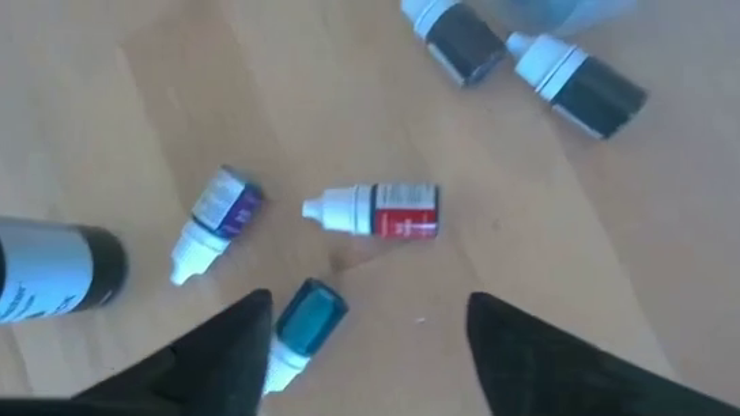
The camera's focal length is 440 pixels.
**Question:** How long is the purple-labelled bottle at (230, 201) in actual size? [millimetres]
**Answer:** 48 millimetres

**Question:** How wide is the purple-labelled bottle at (230, 201) where the fingers would close on it? [millimetres]
**Answer:** 17 millimetres

**Question:** Quick check: the white cap at (200, 246) wider than 31 millimetres? Write 1 for yes and 0 for no.
**Answer:** 0

**Question:** The white cap at (200, 246) — depth? [millimetres]
**Answer:** 162 millimetres

